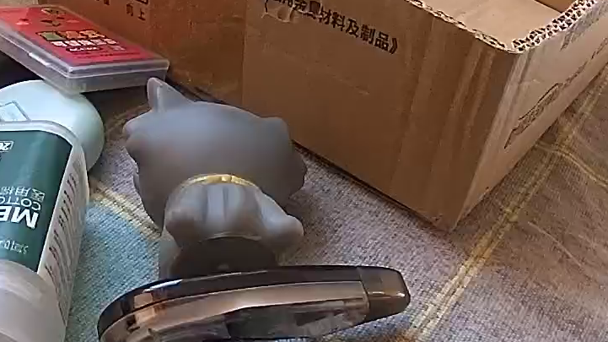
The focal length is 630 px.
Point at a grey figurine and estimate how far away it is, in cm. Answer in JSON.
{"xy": [214, 170], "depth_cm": 17.9}
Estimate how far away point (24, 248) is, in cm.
14.6
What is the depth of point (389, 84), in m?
0.196
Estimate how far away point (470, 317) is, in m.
0.200
